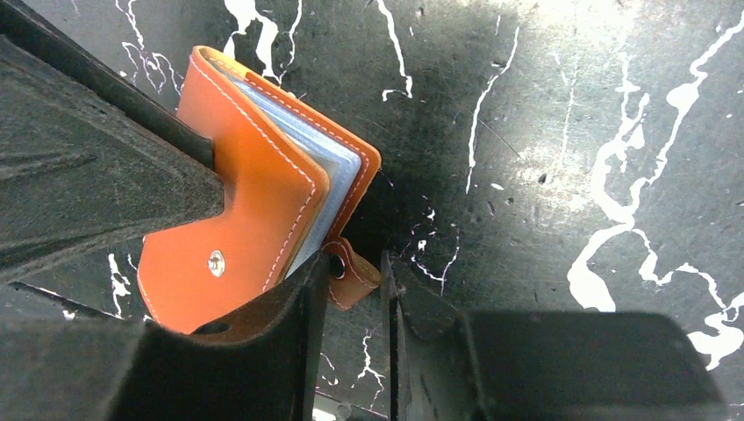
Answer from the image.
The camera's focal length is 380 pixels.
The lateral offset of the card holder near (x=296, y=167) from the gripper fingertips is 0.6 inches to the left.
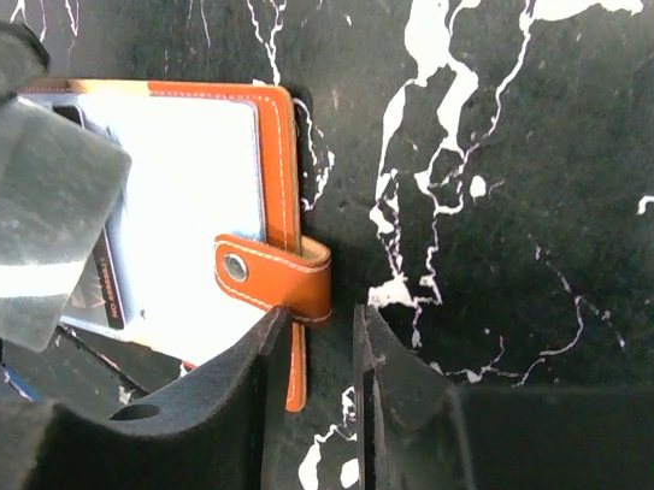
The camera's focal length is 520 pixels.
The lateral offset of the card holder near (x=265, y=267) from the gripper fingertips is 0.6 inches to the left.
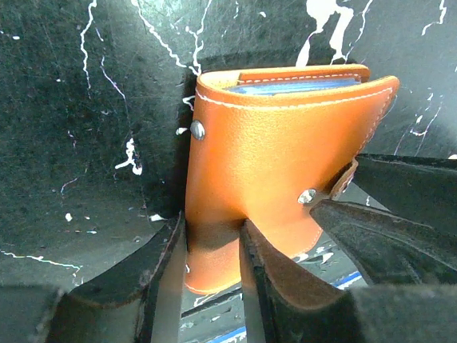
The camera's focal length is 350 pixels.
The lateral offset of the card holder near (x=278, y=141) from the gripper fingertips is 0.9 inches to the right.
